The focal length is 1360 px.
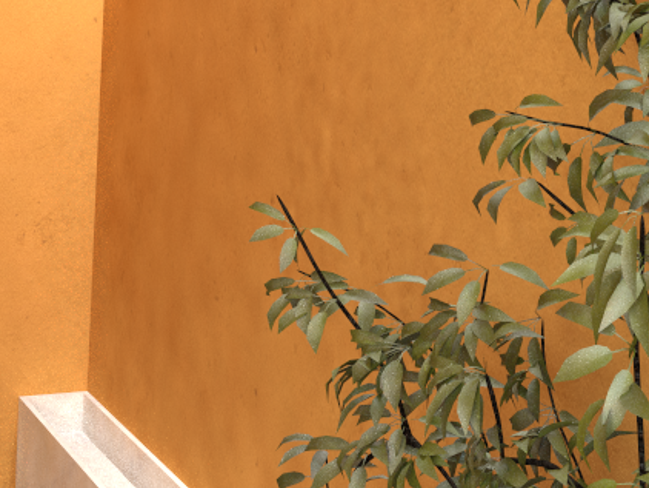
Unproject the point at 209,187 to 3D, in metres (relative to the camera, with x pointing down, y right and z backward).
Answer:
(-0.17, -0.33, -3.94)

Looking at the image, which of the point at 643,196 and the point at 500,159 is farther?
the point at 500,159

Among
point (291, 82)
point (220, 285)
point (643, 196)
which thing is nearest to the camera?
point (643, 196)

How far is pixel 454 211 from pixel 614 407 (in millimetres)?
1294

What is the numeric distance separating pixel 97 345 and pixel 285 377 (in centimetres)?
157

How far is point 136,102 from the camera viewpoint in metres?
4.49

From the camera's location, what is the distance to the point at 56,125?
4788 millimetres

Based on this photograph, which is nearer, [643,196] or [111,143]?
[643,196]

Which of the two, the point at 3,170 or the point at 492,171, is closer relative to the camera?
the point at 492,171

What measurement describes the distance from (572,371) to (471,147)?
122 centimetres

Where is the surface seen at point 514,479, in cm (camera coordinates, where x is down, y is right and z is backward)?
(32, 26, -189)

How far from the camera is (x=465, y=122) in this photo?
272 centimetres

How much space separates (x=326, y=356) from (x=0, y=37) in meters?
2.00

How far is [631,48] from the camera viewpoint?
7.42 feet

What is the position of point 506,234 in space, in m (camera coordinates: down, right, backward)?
(-0.02, 0.35, -2.61)

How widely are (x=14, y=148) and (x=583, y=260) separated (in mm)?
3550

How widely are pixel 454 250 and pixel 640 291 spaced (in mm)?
481

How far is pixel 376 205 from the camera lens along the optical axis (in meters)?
3.06

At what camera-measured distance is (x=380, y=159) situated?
304cm

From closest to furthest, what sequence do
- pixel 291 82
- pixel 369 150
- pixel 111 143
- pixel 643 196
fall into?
pixel 643 196 < pixel 369 150 < pixel 291 82 < pixel 111 143

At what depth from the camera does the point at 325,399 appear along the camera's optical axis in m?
3.32

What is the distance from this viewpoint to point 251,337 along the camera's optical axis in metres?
3.70

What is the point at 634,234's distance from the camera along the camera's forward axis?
4.66 feet
